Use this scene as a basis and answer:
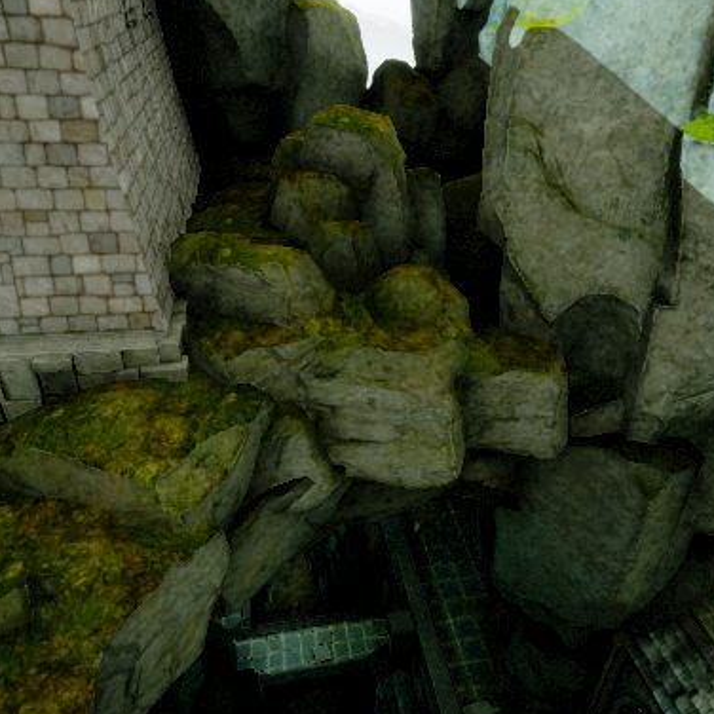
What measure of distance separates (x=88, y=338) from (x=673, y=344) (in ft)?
35.1

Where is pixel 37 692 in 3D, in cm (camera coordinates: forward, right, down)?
(727, -363, 382)

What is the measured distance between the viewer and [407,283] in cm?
1323

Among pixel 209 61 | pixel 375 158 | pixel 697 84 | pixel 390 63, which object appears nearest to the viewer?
pixel 697 84

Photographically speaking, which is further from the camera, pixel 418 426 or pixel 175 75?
pixel 175 75

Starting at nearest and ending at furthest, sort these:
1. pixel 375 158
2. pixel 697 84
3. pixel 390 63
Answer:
1. pixel 697 84
2. pixel 375 158
3. pixel 390 63

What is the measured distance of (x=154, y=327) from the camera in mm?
11128

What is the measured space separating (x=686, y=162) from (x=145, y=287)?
9.60 m

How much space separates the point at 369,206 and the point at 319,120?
2.30m

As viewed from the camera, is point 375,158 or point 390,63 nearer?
point 375,158

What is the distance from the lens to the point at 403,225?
1454cm

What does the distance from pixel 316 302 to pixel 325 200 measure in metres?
3.01

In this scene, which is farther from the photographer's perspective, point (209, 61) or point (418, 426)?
point (209, 61)

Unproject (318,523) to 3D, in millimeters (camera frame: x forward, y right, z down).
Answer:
(12799, -775, 3435)

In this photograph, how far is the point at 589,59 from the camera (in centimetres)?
1083

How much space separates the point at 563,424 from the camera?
13.0 metres

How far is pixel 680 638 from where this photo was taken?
630 inches

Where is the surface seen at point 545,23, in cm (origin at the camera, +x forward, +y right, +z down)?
(1157, 373, -656)

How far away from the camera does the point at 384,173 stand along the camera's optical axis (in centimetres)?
1406

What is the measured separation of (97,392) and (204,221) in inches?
235

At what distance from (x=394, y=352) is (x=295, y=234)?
436 cm

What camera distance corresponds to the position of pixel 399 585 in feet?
84.1

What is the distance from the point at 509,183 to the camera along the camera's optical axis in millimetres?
12099
